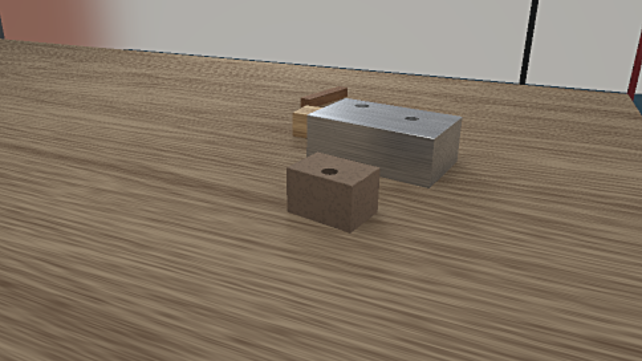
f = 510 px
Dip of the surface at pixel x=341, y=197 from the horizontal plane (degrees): 90
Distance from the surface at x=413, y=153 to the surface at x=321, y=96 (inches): 11.3
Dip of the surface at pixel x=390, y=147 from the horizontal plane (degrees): 90
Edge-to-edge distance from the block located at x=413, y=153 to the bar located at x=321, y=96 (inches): 5.2
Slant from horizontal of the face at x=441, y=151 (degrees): 90
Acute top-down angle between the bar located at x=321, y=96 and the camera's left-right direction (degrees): 52
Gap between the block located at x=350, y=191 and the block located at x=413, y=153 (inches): 2.6
